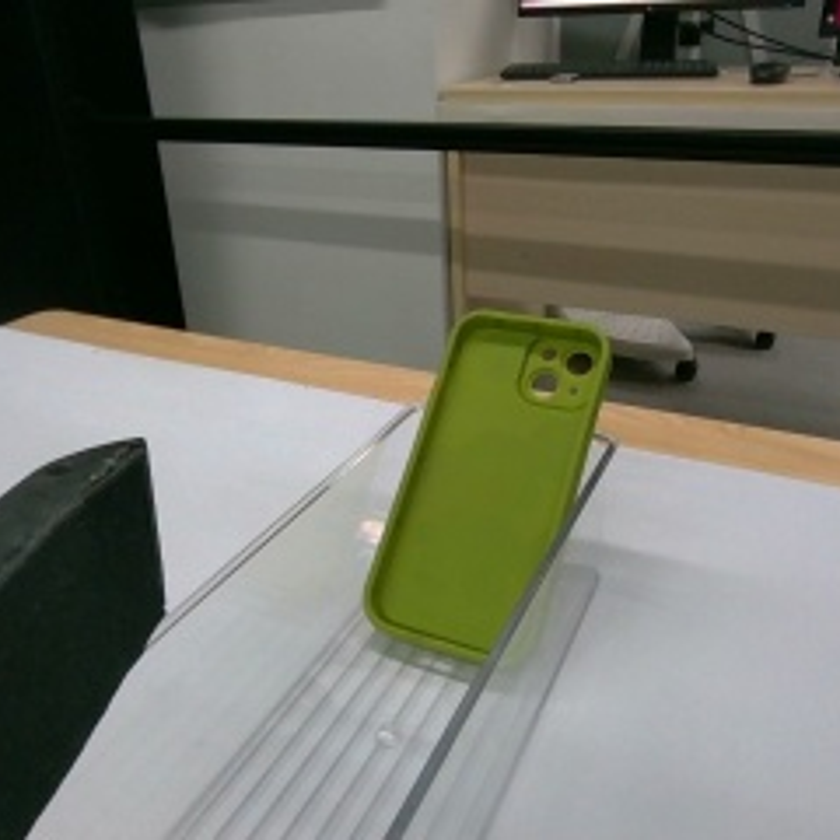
I'm curious how long the phone case is. A rough figure will do. Reply in plain English. -> The estimate for the length of the phone case is 0.15m.
Camera-to-phone case range? A rough figure will do. Reply in plain English. -> The depth of the phone case is 0.33m.
I need the width of the phone case. A rough figure will do. Reply in plain English. -> Width-wise, the phone case comes in at 0.08m.
